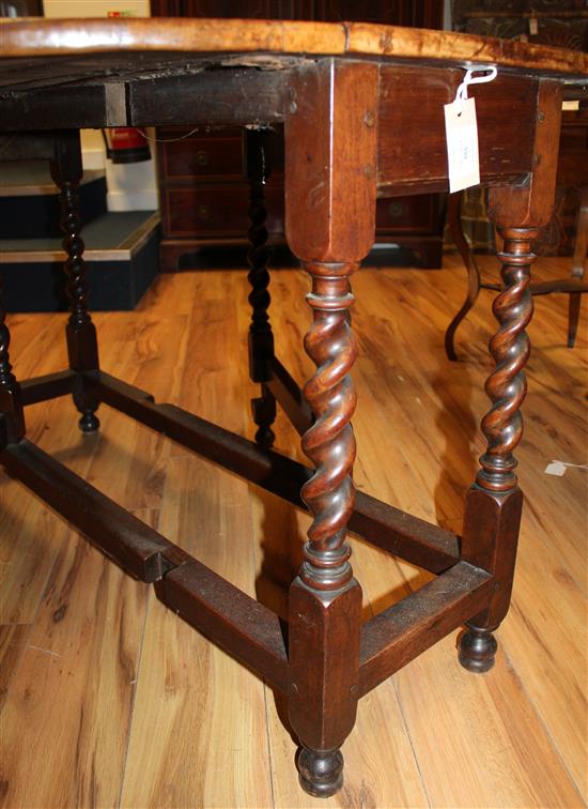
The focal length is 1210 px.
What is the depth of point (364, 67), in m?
1.10
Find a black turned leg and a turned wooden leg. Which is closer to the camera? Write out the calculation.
Black turned leg: at (260, 286), depth ≈ 203.8 cm
Turned wooden leg: at (328, 391), depth ≈ 116.3 cm
Depths: 116.3 < 203.8
Closer: turned wooden leg
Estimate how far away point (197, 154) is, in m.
3.85
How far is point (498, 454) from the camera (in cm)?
141.0
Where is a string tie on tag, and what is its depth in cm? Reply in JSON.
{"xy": [473, 80], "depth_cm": 119.8}
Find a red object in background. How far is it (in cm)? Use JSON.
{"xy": [126, 144], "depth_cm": 378.0}
